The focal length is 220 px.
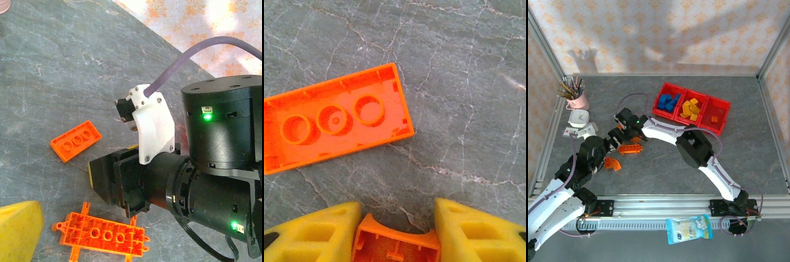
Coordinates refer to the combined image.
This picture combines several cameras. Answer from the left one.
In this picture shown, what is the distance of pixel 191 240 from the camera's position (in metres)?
0.326

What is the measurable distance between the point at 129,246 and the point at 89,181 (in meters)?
0.093

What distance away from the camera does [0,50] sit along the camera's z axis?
0.305m

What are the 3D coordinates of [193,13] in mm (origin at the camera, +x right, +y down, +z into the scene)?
(154, -292, 522)

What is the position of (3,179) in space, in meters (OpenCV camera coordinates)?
(-0.138, 0.052, 0.238)

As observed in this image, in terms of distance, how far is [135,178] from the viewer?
0.693 ft

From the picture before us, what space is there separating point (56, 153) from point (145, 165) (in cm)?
12.0

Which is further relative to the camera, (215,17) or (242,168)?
(215,17)

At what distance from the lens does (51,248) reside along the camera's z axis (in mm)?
232

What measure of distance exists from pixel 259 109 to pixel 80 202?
8.84 inches

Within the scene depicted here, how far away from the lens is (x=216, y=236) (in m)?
0.354

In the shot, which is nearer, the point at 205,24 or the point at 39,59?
the point at 39,59

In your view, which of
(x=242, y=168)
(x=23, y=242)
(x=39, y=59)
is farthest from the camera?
(x=39, y=59)

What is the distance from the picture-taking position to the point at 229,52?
0.581 m

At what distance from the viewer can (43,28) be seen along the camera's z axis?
0.363 meters

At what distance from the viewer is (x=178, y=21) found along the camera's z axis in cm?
54.6

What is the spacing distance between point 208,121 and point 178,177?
0.216 feet
